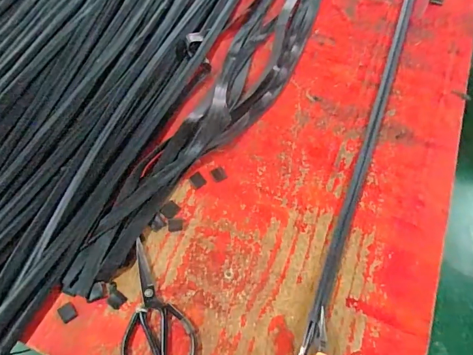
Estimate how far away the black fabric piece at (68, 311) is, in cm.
60.0
